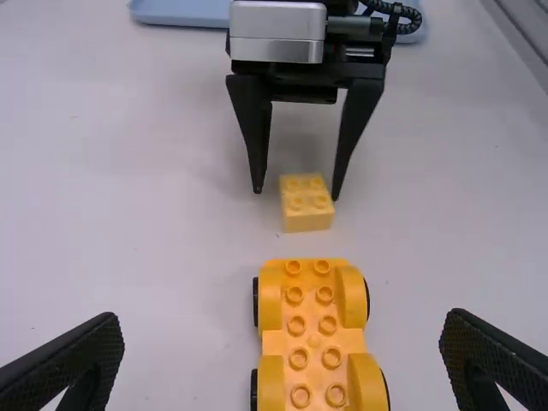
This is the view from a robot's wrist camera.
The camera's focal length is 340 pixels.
Relative to the camera, the smooth metal housing @ (277, 32) sits at a depth of 5.9 inches.
The lateral and vertical move bringing the gripper in line with the smooth metal housing @ (277, 32) is 0.1 inches to the left and 3.1 inches up.
